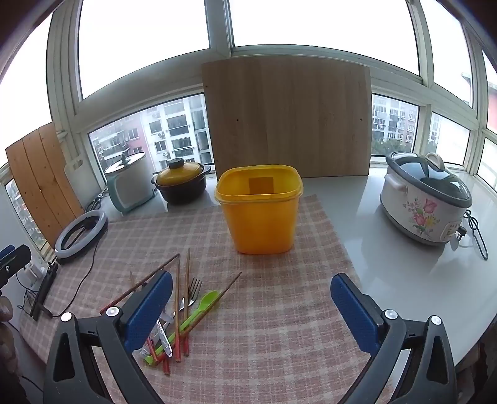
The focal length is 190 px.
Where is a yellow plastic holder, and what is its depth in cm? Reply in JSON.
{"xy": [257, 198], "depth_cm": 27.9}
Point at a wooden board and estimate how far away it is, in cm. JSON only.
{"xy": [301, 112], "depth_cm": 50.9}
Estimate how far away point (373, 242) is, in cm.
35.8
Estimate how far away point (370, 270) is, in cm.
30.6
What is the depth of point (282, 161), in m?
0.592
